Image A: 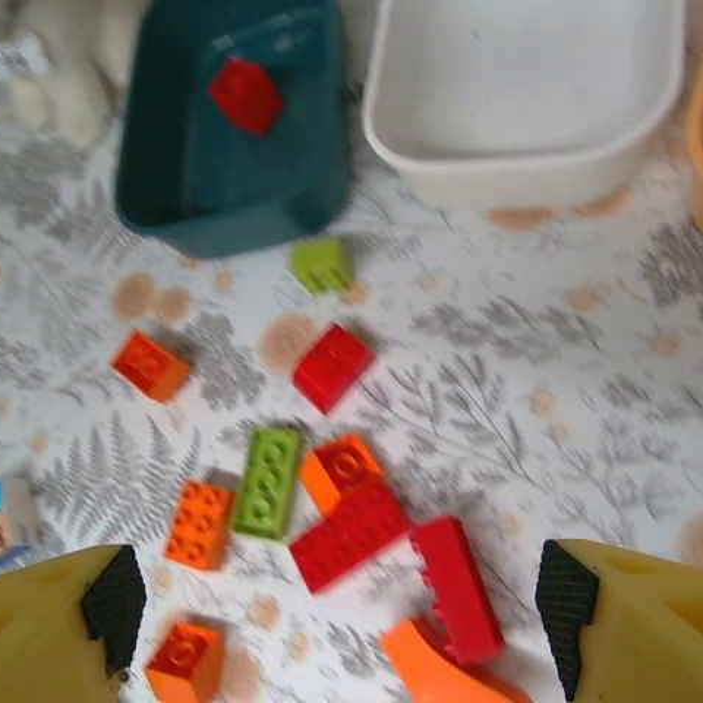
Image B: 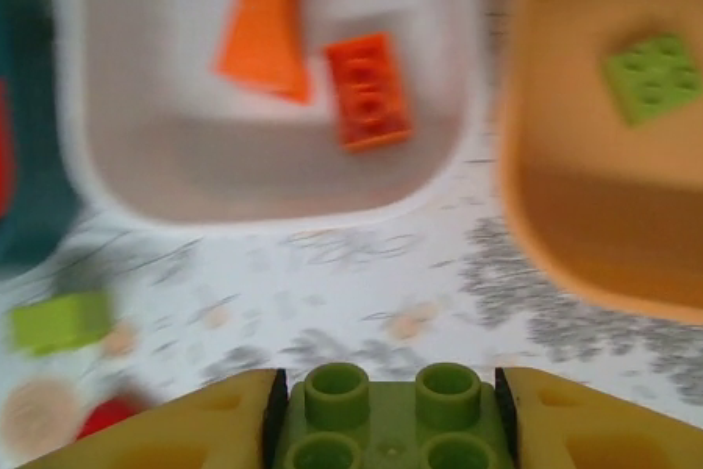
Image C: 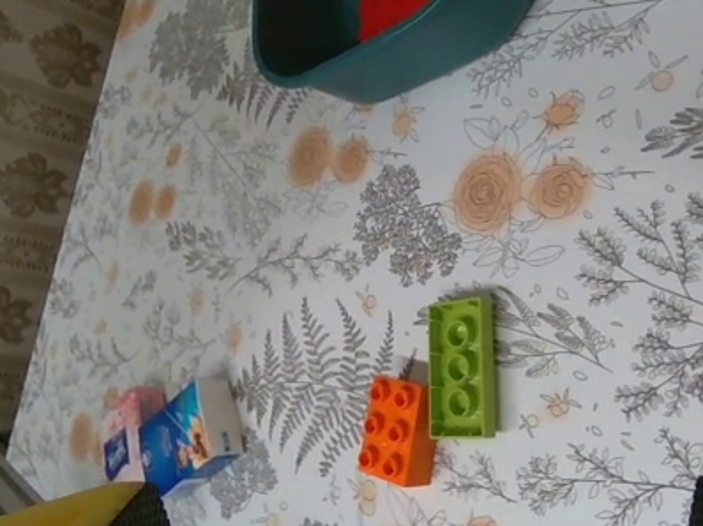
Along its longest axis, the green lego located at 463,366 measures 6.5 centimetres.
